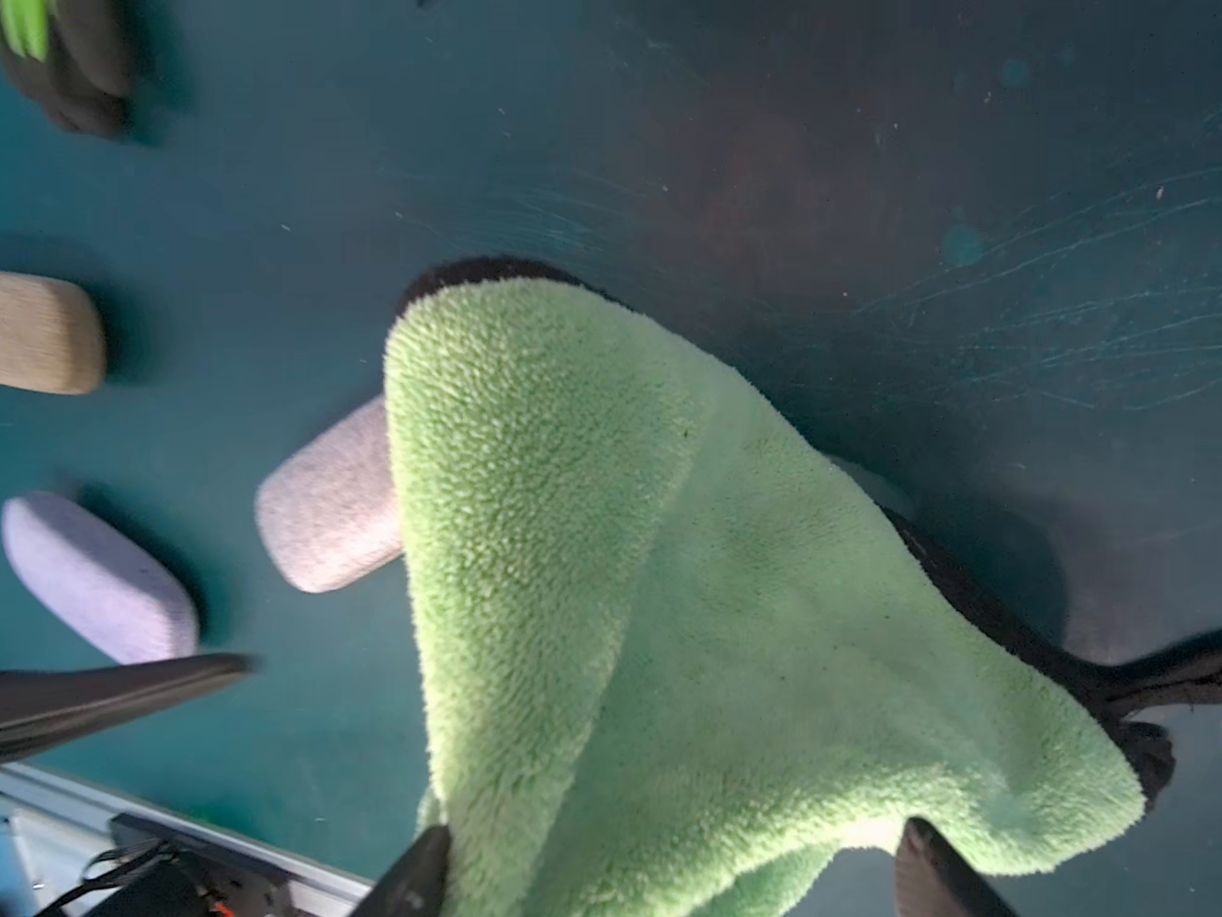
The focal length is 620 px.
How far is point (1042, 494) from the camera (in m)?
0.209
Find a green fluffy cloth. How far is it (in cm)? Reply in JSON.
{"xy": [709, 683], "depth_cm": 12.6}
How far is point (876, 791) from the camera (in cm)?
12.4
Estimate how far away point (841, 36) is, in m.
0.199
